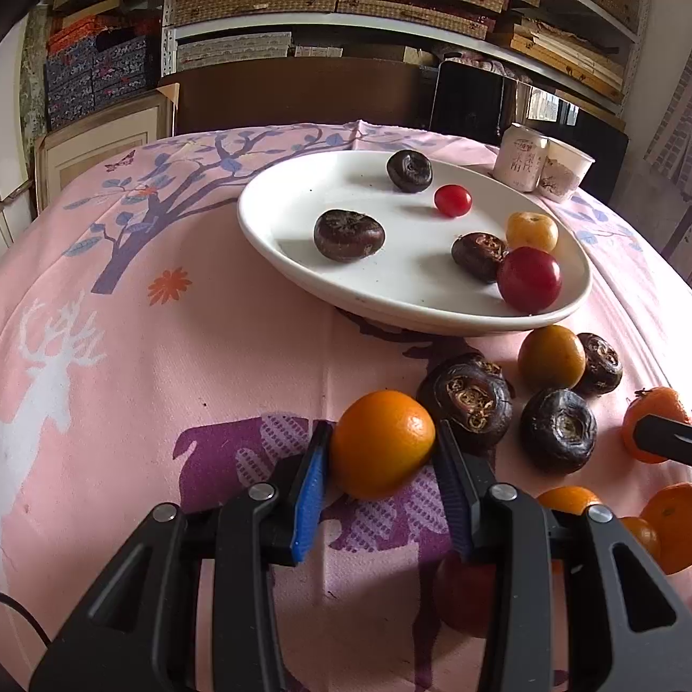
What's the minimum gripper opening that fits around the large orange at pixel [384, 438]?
Roughly 0.040 metres.
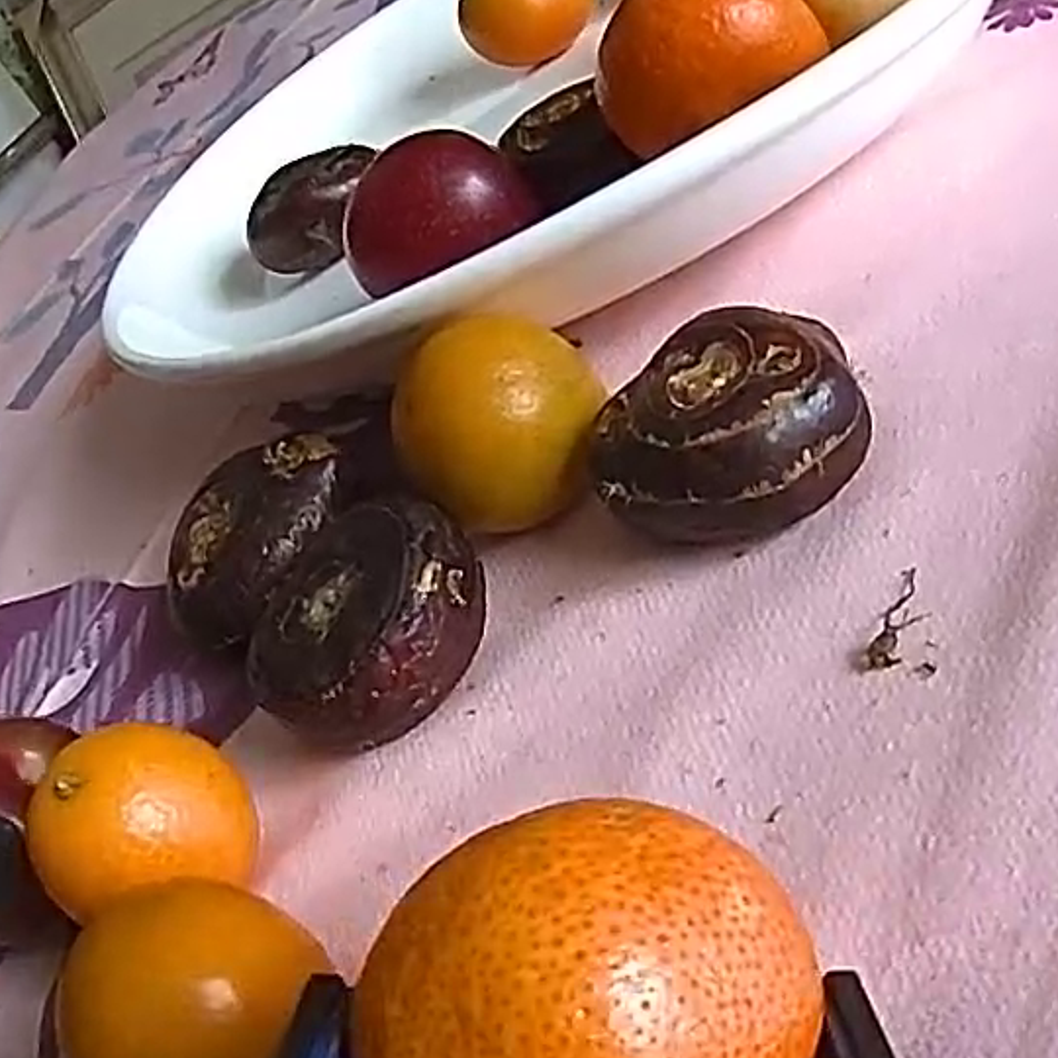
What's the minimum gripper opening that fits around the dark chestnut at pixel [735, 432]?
Roughly 0.041 metres.
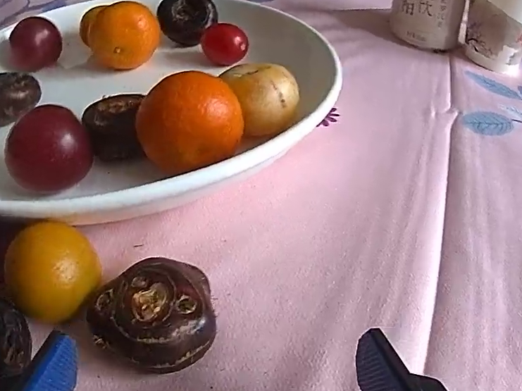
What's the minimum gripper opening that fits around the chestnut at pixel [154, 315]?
Roughly 0.041 metres.
